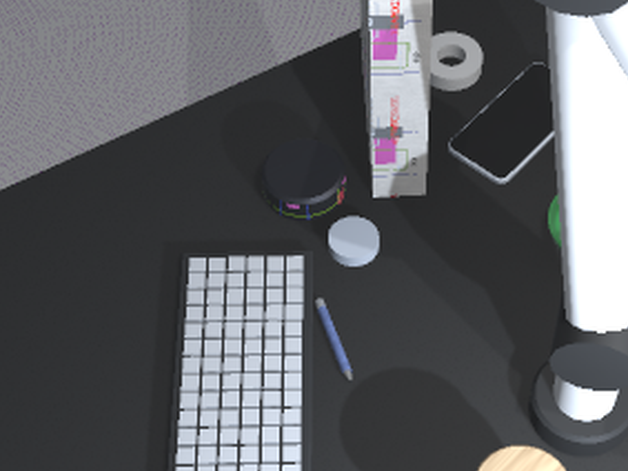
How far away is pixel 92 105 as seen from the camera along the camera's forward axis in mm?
2691

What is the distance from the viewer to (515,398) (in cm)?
129.7

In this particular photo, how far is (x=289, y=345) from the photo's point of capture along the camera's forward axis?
132.4 centimetres

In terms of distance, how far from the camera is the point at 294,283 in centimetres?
136.5

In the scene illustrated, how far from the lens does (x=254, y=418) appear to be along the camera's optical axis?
4.196ft

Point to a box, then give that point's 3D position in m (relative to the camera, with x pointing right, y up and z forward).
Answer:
(393, 7), at (0.070, 0.197, 1.228)

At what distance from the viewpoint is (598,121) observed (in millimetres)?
925

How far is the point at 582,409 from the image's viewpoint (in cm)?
122.6
